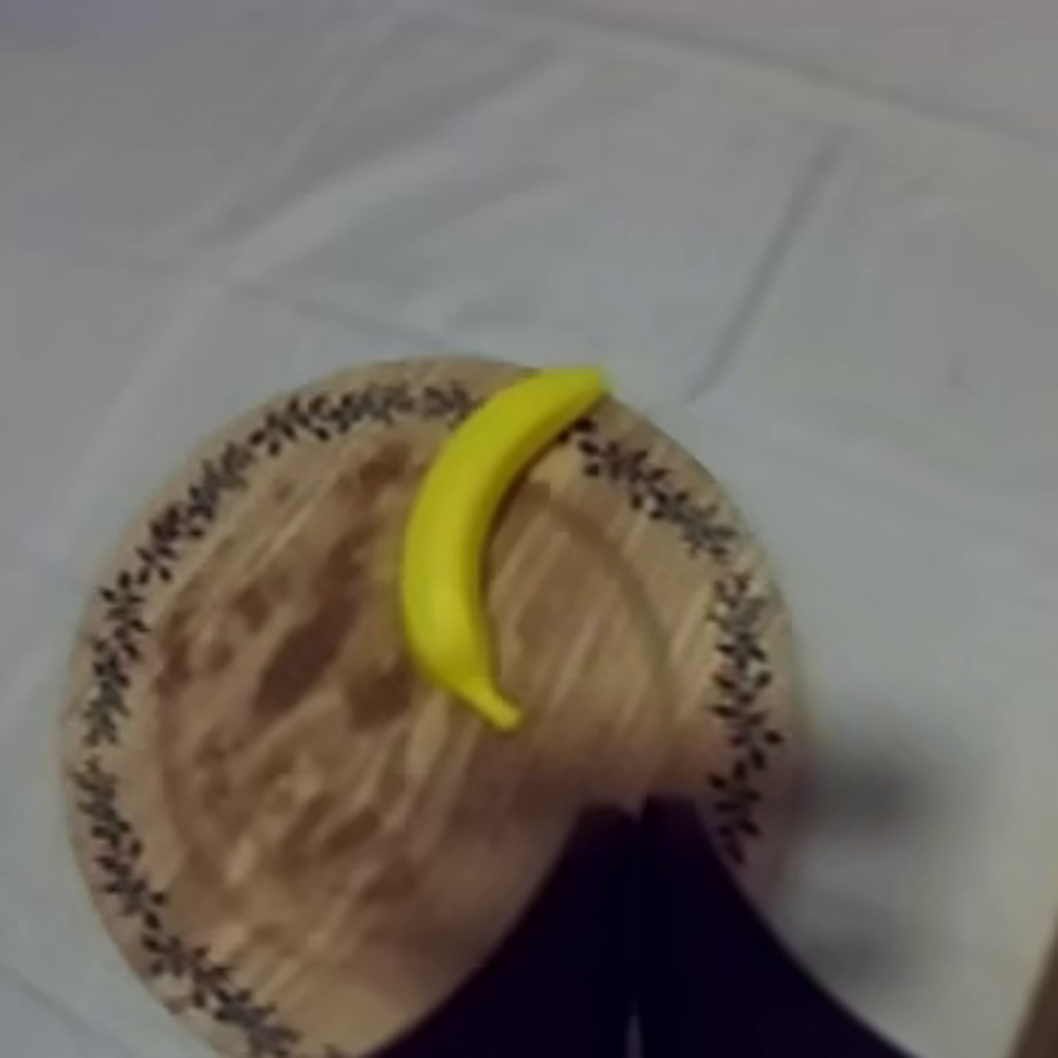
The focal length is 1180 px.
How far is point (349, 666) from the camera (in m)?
0.47
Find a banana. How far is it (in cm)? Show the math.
Pixel: (524, 415)
Endpoints: (445, 686), (526, 379)
Apparent size = sqrt((526 - 445)^2 + (686 - 379)^2) = 318 px
True size: about 12.5 cm
Depth = focal length * true size / apparent size = 1180 * 12.5 / 318 = 46.4 cm
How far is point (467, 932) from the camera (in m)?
0.43
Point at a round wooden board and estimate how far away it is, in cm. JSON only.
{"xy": [318, 826], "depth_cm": 44.4}
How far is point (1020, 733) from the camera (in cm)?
45.1
